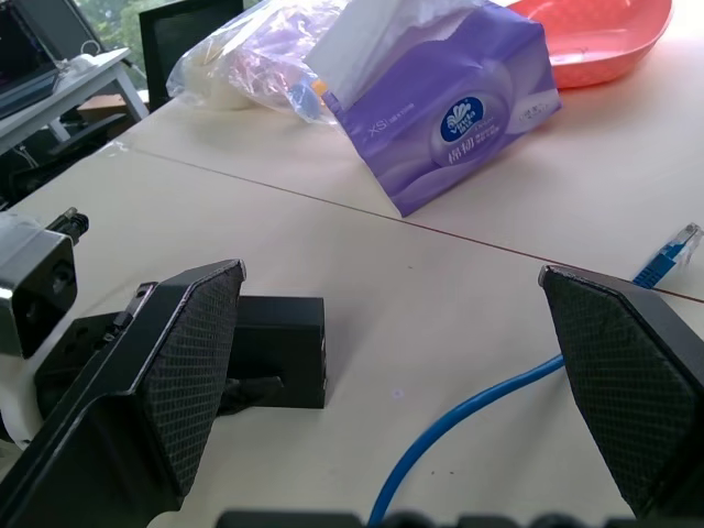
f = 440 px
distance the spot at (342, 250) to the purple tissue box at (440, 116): 103 millimetres
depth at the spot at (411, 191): 282 millimetres
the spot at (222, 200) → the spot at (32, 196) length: 328 millimetres
